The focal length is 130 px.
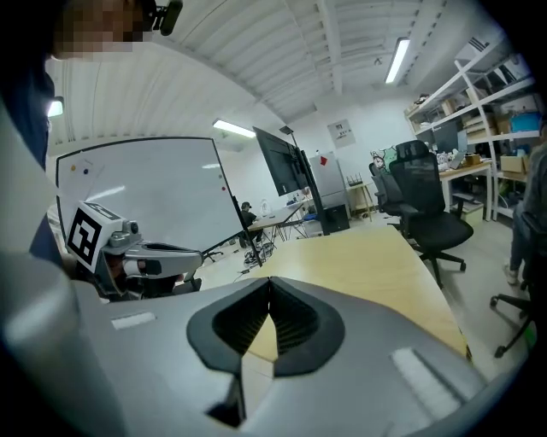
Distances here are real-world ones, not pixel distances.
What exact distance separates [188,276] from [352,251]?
4.113 feet

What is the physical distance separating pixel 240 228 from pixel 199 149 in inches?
29.45

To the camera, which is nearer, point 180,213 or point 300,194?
point 180,213

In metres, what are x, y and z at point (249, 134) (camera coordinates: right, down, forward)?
(-0.488, -1.752, 2.539)

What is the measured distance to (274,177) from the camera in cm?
110.1

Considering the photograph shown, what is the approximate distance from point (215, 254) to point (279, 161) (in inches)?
129.23

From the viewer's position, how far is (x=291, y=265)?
0.52m

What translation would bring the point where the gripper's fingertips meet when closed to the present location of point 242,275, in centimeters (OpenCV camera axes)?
(-46.3, 92.8, 183.5)

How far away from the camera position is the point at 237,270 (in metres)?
2.16

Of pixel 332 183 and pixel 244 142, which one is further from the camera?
pixel 244 142

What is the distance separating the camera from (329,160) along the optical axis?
2361 millimetres

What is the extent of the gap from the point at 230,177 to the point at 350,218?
371.3cm

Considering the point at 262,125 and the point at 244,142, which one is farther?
the point at 244,142

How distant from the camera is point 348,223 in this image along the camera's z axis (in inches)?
85.01

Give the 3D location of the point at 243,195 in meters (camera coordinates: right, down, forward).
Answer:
(-0.911, -0.599, 4.067)

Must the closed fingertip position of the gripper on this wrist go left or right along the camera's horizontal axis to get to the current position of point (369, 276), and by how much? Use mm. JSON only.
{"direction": "right", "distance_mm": 282}

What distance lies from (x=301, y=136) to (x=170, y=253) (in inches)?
138.16

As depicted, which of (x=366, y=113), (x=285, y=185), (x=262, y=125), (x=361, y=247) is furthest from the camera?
(x=262, y=125)

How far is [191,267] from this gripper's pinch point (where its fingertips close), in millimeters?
114

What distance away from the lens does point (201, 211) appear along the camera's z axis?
0.86 m

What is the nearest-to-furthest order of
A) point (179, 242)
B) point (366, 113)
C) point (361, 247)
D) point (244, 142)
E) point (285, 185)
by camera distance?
1. point (361, 247)
2. point (179, 242)
3. point (285, 185)
4. point (366, 113)
5. point (244, 142)

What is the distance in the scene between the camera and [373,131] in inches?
80.26

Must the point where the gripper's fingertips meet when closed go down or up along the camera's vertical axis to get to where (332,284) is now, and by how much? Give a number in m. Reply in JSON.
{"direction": "down", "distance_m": 0.152}

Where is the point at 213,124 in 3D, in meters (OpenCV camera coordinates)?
(-0.983, -1.528, 1.813)

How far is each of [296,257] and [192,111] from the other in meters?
2.72

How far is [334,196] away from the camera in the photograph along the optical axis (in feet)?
8.25

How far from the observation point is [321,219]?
1.61 meters
